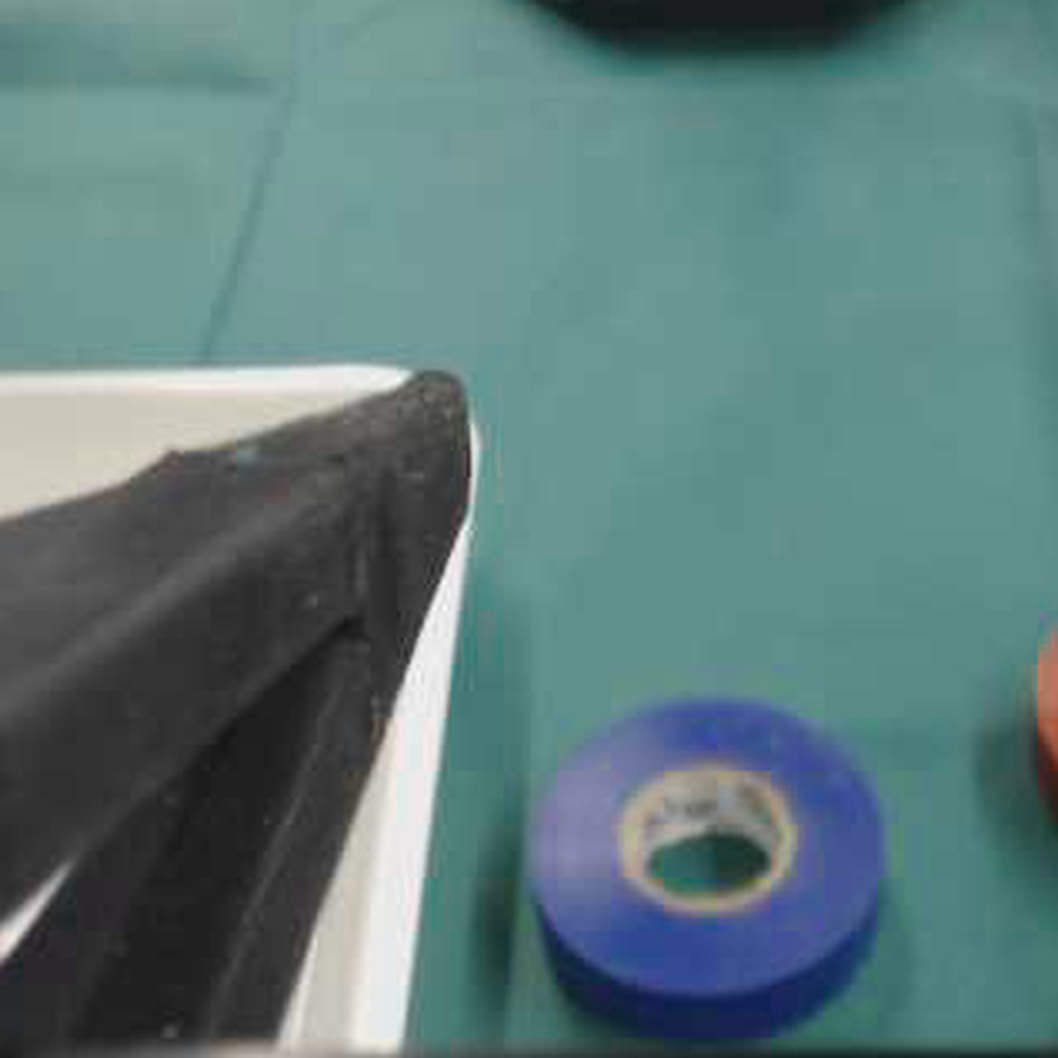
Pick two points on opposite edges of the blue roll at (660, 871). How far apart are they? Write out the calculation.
Real size: about 7.4 cm
Edges: (532, 871), (882, 871)
Size in pixels = 882 - 532 = 350 px
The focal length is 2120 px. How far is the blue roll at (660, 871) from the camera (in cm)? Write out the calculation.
Distance from the camera = focal length * real size / size in pixels = 2120 * 7.4 / 350 = 44.8 cm
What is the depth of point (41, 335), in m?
0.62
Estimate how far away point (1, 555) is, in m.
0.11
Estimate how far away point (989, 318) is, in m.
0.62
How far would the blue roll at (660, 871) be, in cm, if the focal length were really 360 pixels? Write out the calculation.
Distance from the camera = focal length * real size / size in pixels = 360 * 7.4 / 350 = 7.6 cm
